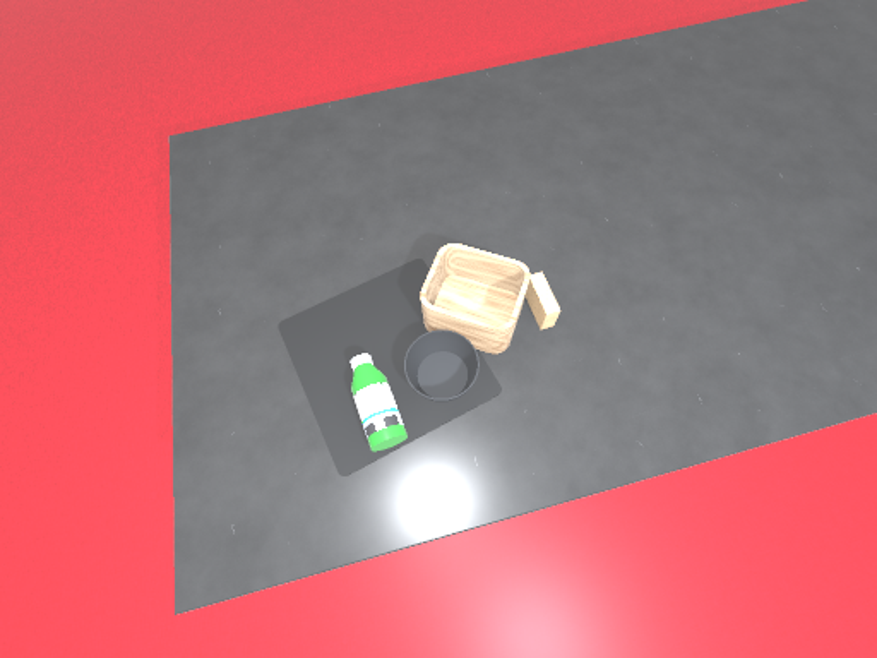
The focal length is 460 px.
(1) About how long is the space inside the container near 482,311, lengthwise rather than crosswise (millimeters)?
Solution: 123 mm
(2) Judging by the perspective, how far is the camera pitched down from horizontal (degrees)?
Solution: 65 deg
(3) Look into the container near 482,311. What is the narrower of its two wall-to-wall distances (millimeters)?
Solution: 100 mm
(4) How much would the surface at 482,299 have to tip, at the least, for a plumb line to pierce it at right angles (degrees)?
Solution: 0 deg
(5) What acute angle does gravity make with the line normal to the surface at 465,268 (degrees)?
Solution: 89 deg
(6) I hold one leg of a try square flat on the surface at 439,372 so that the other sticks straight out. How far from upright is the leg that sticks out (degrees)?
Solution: 0 deg
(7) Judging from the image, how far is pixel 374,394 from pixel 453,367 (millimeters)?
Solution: 128 mm
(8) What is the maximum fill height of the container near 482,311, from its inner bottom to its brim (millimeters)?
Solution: 77 mm
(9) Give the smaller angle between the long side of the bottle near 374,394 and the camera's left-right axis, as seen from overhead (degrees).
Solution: 68 deg
